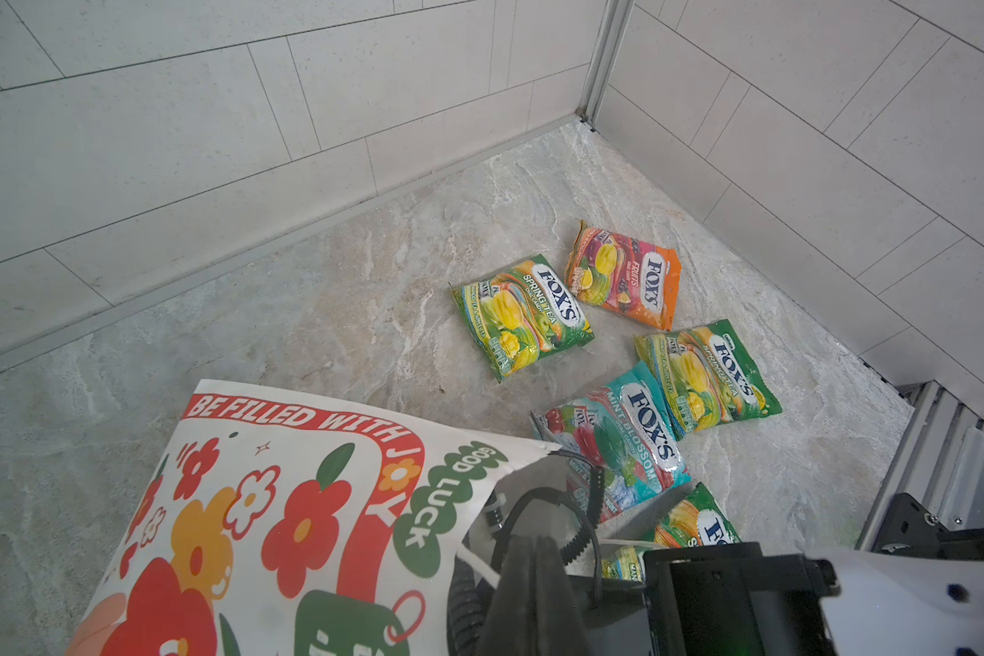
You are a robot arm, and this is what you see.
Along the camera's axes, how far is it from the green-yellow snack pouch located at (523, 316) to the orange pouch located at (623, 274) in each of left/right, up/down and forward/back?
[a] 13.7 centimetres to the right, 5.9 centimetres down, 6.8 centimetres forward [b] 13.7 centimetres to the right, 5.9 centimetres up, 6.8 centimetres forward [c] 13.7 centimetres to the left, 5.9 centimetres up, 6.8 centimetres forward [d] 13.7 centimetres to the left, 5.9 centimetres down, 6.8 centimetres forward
[b] 13.7 centimetres to the right, 5.9 centimetres up, 6.8 centimetres forward
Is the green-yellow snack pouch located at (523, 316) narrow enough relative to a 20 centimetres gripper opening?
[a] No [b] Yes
[b] Yes
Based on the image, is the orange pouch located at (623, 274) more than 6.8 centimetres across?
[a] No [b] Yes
[b] Yes
